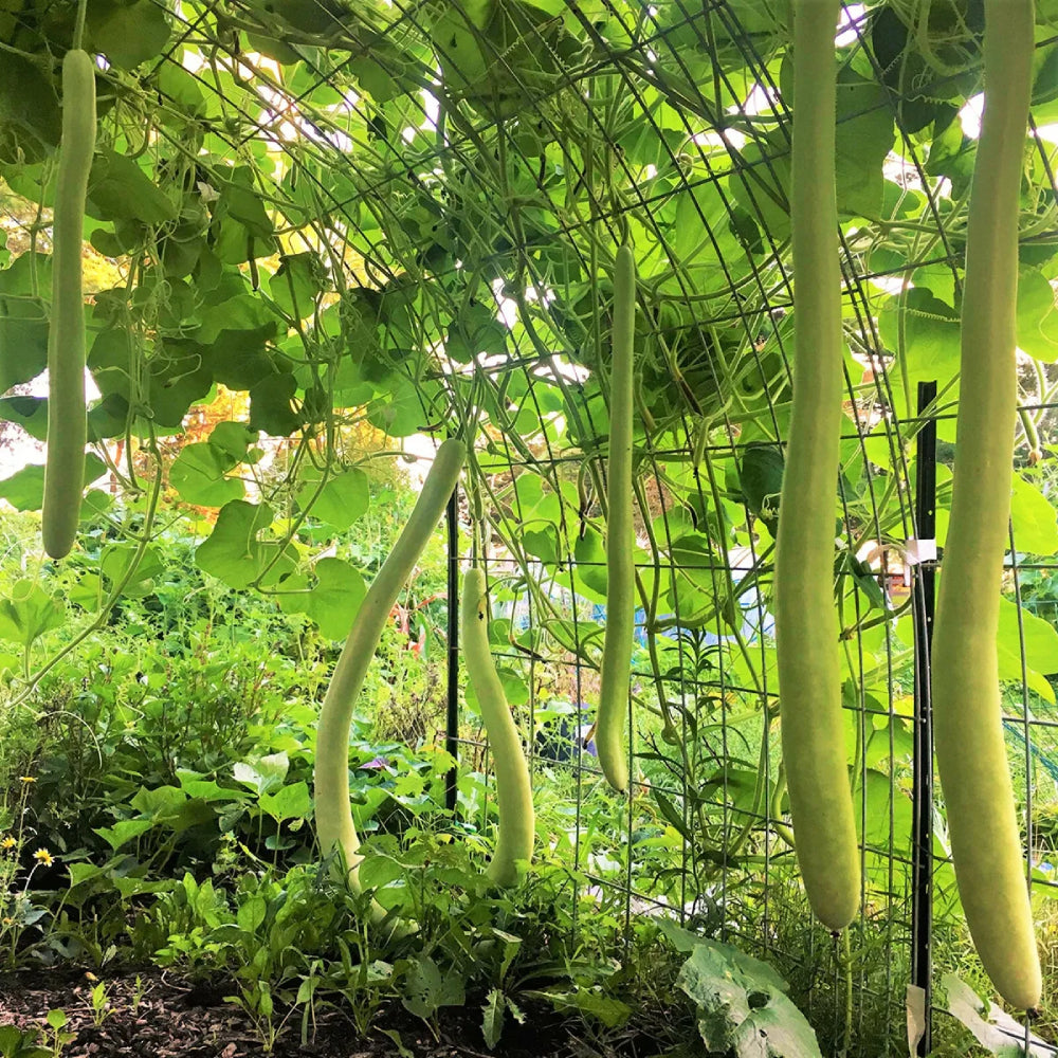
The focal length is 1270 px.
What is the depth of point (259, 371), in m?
3.080
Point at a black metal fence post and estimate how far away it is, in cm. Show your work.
Pixel: (922, 721)
Edge pixels: (922, 1054), (927, 382)
Span in the image = √((927 - 922)² + (1054 - 382)²) = 672 px
Actual span ≈ 136.2 cm
Depth = focal length × actual span / span in the image = 1270 × 136.2 / 672 = 257.4 cm
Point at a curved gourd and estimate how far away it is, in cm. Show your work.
Pixel: (620, 536)
Edge pixels: (616, 786), (624, 249)
Span in the image = √((624 - 616)² + (786 - 249)²) = 537 px
Actual span ≈ 68.7 cm
Depth = focal length × actual span / span in the image = 1270 × 68.7 / 537 = 162.5 cm
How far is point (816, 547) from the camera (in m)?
1.257
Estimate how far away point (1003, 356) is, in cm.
125.2
